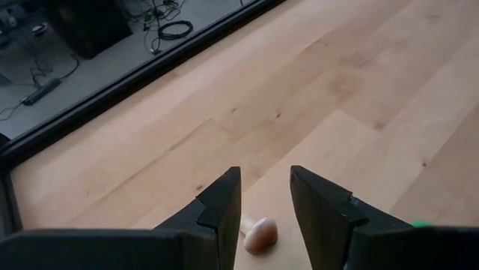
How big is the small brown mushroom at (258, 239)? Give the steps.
Physical size ≈ 2.5 cm
Edge pixels: (258, 220), (258, 254)
Apparent size = 254 − 220 = 34 px
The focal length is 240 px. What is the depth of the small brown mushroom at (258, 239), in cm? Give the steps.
Depth = focal length × physical size / apparent size = 240 × 2.5 / 34 = 17.6 cm
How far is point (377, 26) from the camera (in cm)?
33.2
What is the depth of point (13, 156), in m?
0.274
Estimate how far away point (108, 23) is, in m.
2.262
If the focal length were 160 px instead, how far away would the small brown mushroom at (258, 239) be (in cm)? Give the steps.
Depth = focal length × physical size / apparent size = 160 × 2.5 / 34 = 11.8 cm
